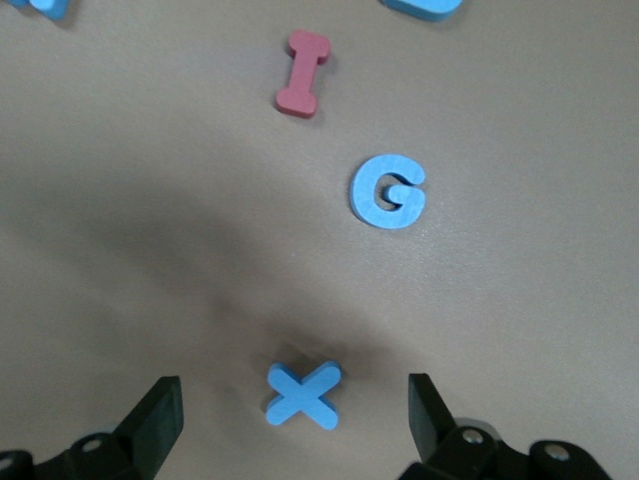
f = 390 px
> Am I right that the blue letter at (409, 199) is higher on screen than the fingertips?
Yes.
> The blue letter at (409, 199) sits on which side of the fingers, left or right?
The answer is right.
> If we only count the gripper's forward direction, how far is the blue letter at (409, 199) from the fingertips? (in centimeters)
0.6 centimeters along the approach axis.
